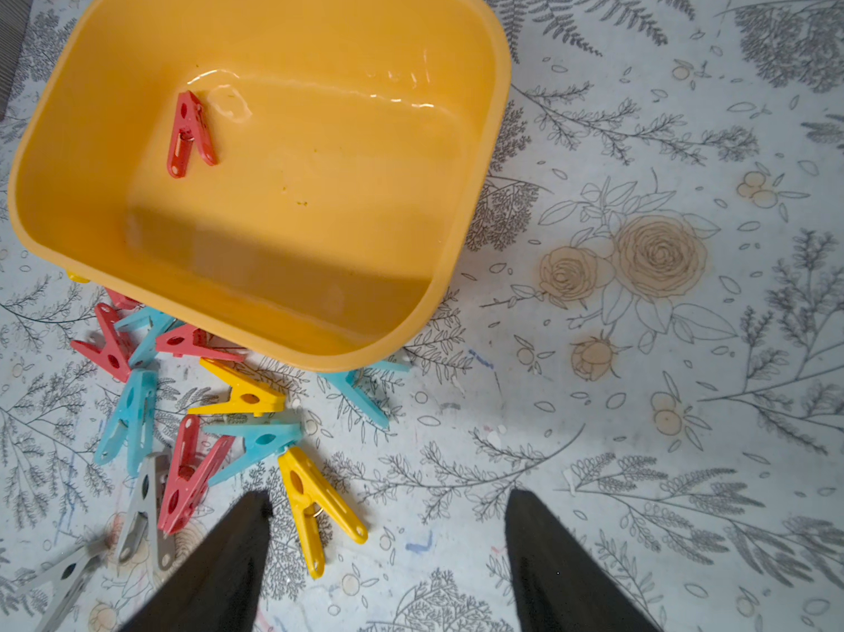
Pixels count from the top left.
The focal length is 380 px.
Would nudging the red clothespin at pixel <189, 124> a little to the left in the camera's view make the gap between the red clothespin at pixel <189, 124> and the gripper larger or smaller?
larger
To set a sponge in the same half of the image as the red clothespin at pixel <189, 124>, should the robot put it in the right or left half?
left
